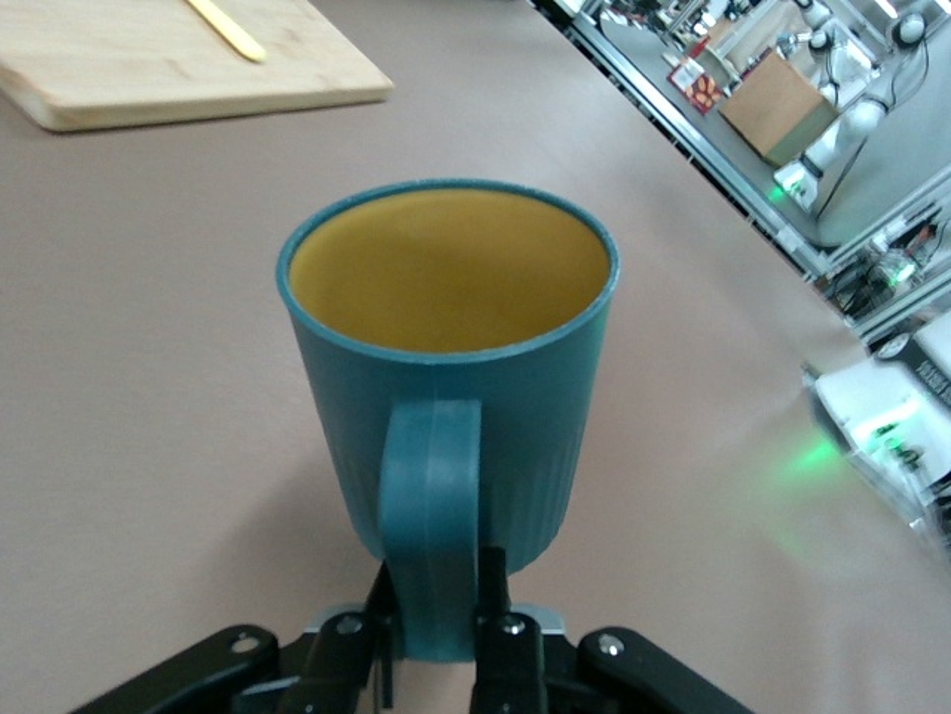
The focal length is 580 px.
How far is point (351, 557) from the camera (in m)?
0.250
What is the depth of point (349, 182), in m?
0.430
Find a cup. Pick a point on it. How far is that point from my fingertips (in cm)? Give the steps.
Where the fingertips would meet: at (443, 581), depth ≈ 16.4 cm
Cup: at (448, 301), depth ≈ 17.1 cm
Ahead = object depth - fingertip depth = 17.1 - 16.4 = 0.7 cm
Right of the fingertips ≈ 0.1 cm
Down from the fingertips ≈ -8.1 cm
Straight-line distance = √(ahead² + right² + down²) = √(0.7² + 0.1² + (-8.1)²) = 8.1 cm
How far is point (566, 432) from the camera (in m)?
0.138
